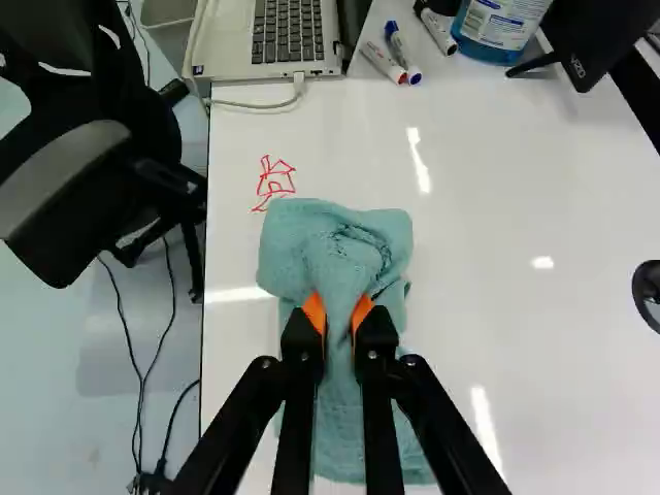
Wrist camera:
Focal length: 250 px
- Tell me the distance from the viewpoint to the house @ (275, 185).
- approx. 0.292 m
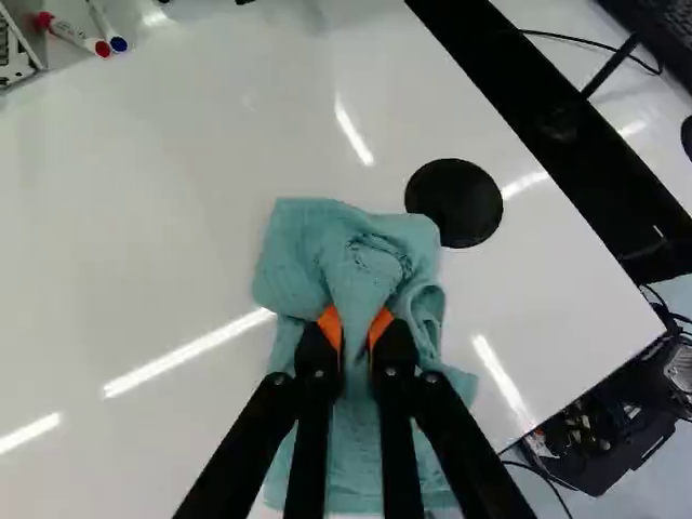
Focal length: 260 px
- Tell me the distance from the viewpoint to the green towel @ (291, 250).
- approx. 0.199 m
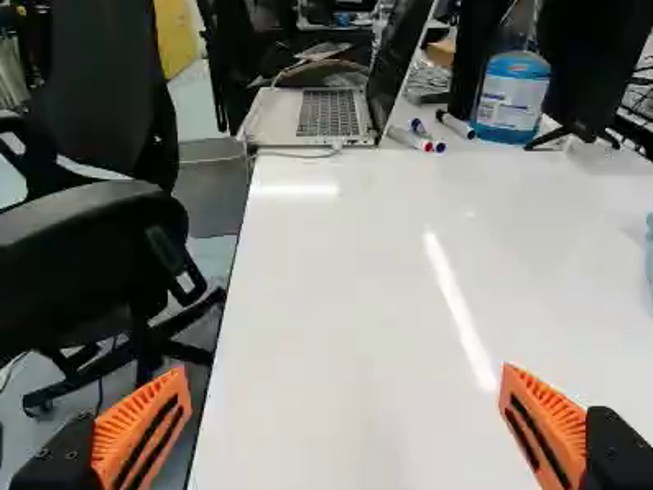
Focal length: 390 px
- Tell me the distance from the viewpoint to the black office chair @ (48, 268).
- approx. 0.738 m
